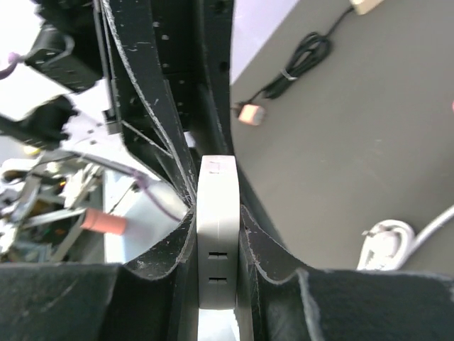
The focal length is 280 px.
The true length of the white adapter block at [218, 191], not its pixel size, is 6.8 cm.
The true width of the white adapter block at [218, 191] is 1.6 cm.
